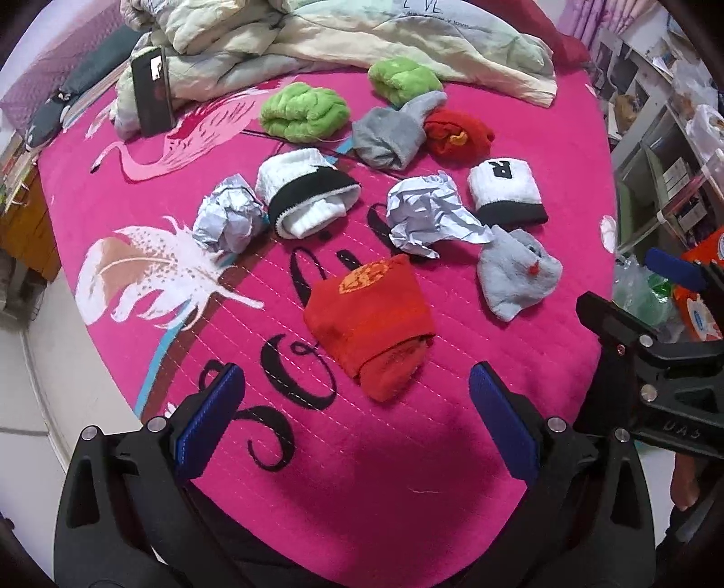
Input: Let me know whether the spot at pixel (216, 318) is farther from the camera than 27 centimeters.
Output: No.
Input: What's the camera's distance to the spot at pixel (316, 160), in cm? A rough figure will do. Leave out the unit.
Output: 22
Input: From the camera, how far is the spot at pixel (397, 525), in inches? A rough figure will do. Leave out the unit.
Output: 6
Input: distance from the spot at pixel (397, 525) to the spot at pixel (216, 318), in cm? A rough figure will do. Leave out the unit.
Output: 21
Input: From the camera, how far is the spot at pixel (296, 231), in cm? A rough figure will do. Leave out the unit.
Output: 20
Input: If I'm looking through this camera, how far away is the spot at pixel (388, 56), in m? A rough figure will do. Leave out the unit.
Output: 0.30
